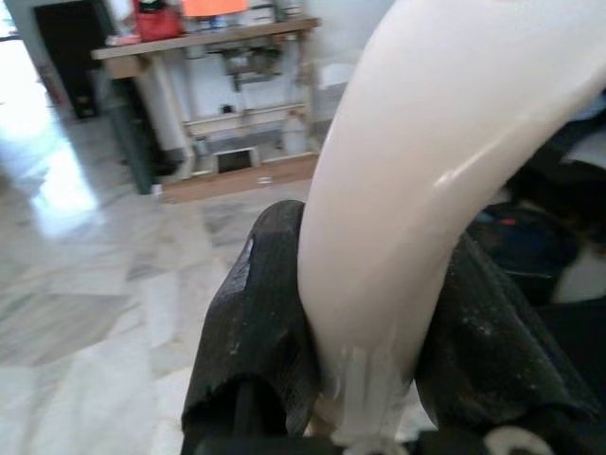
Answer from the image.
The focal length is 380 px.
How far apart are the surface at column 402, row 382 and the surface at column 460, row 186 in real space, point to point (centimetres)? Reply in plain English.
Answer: A straight line from the surface at column 402, row 382 to the surface at column 460, row 186 would be 3.5 cm long.
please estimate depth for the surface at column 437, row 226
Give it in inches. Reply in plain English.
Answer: The surface at column 437, row 226 appears at a camera distance of 2.5 in.
